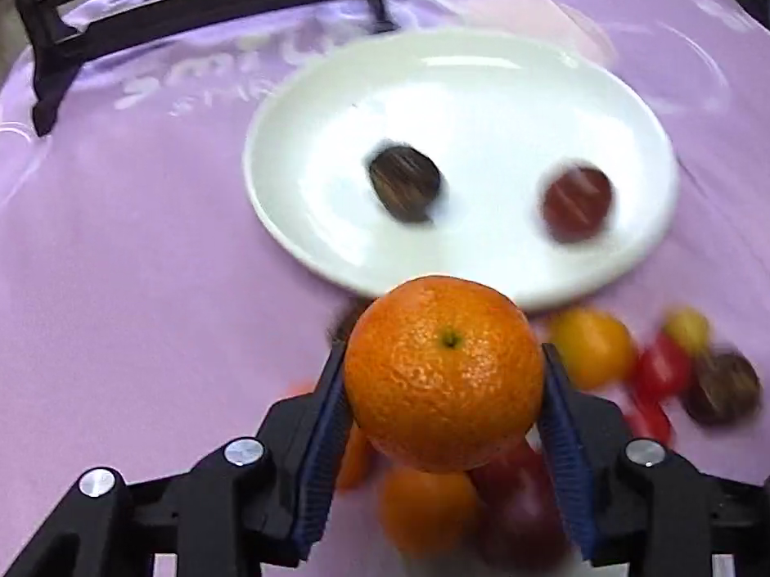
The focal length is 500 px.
Query: Which way, right or left, should the dark red fruit @ (578,203) be pushed, as seen from the camera, to bring it to the middle of the picture? Answer in JSON.
Result: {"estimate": "left"}
Query: When the dark brown fruit @ (406,184) is spotted after the dark red fruit @ (578,203) during a straight side-to-side glance across the photo, toward which side, right or left, is the glance moving? Answer in JSON.
Result: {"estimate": "left"}
